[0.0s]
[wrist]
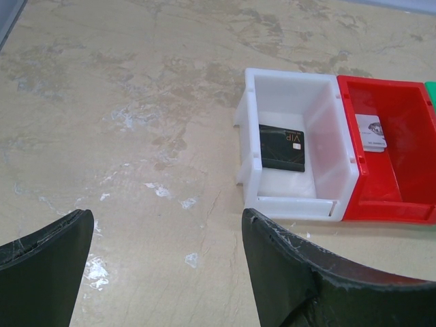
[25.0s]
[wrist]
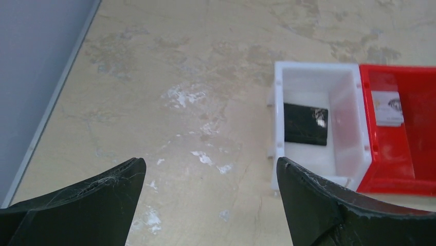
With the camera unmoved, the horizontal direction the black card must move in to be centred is left.
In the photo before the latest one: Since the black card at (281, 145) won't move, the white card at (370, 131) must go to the left in the image to meet it.
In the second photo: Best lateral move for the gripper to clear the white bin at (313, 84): left.
